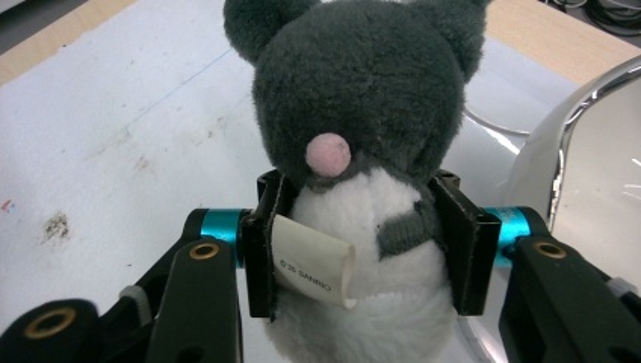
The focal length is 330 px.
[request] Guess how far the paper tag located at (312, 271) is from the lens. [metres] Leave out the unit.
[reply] 0.07
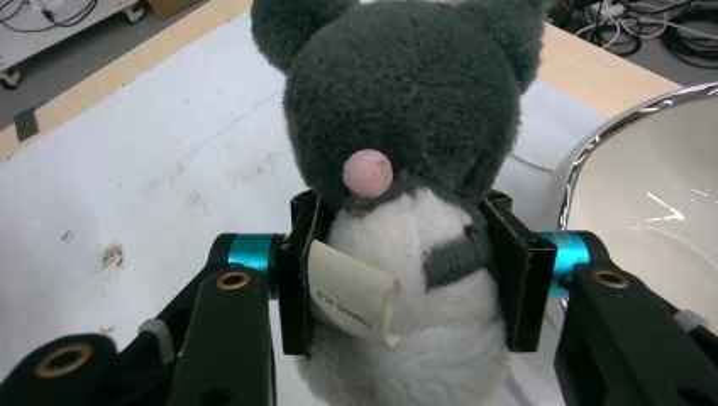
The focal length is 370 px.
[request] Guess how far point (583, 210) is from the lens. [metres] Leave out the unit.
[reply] 0.17
